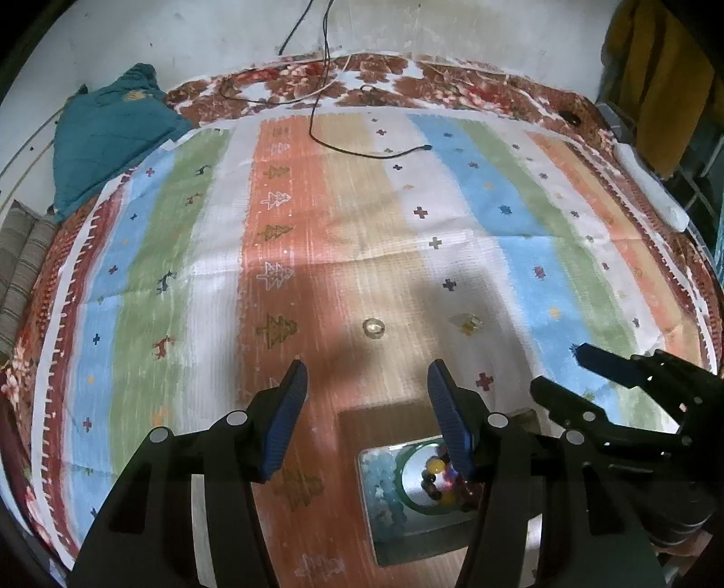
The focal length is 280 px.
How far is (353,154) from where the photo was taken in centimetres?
41.2

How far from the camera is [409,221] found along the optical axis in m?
0.341

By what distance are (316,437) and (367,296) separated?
0.148m

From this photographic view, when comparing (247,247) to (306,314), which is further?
(247,247)

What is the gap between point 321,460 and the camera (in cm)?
20.0

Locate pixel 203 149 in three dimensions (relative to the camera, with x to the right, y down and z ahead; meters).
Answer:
(-0.316, -0.289, 0.414)

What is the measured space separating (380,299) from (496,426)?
8.67 inches

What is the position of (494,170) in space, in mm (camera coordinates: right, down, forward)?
(231, -232, 428)

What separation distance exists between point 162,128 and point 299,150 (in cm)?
39.6

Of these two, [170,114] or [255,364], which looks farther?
[170,114]

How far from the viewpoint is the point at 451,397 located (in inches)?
3.53

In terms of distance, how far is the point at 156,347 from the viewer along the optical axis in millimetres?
236

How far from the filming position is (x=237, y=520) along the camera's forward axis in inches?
1.60

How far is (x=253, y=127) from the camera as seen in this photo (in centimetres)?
45.1

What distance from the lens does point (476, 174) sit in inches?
16.21

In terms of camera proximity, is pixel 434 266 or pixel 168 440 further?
pixel 434 266

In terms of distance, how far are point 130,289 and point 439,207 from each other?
43.2cm
